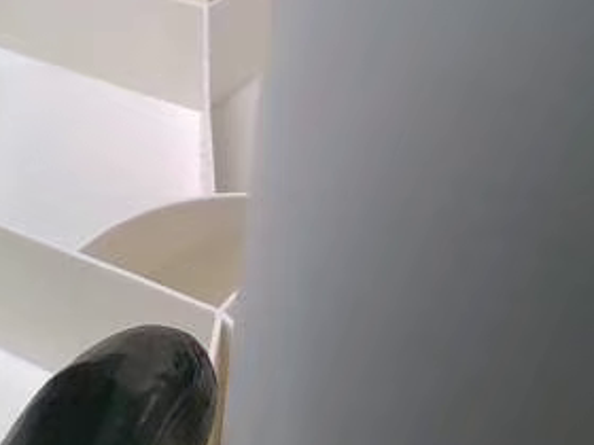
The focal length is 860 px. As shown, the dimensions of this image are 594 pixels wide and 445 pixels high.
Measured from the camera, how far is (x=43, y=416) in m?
0.069

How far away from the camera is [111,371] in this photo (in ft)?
0.246

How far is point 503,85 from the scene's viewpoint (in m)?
0.048

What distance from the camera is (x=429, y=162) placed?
5.1cm

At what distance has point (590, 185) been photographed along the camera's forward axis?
0.158 feet

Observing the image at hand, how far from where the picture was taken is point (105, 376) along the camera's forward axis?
74 mm

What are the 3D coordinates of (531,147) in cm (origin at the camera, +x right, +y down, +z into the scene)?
(1.3, -0.4, 4.8)

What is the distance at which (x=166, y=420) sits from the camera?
0.073m

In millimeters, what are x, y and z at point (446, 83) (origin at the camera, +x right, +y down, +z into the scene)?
(8, -8, 49)

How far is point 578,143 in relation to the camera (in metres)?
0.047

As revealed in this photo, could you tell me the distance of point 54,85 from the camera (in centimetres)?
25.9
